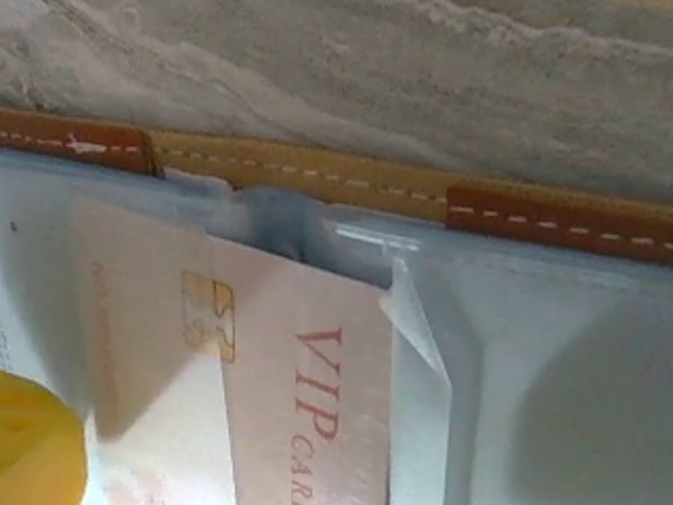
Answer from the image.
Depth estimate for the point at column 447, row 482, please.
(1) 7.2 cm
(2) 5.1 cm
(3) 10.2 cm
3
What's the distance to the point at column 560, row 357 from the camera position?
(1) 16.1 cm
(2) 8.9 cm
2
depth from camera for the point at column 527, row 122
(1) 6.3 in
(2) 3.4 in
2
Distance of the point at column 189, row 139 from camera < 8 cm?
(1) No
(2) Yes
1
